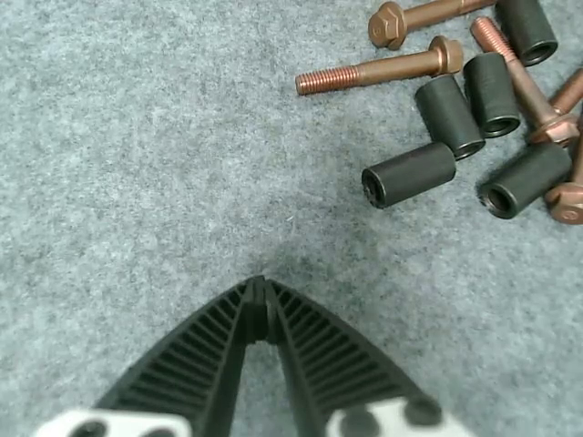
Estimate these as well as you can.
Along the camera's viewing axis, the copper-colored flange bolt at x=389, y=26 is 0.19 m out.
